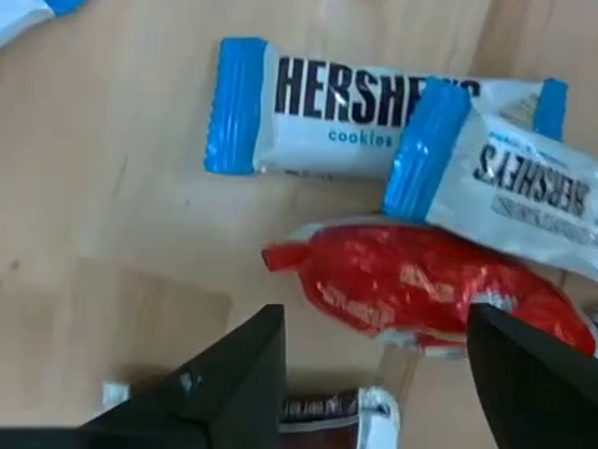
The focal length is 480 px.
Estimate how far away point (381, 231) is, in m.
0.11
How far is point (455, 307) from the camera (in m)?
0.11
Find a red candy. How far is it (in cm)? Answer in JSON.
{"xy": [394, 278], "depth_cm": 11.0}
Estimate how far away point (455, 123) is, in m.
0.11
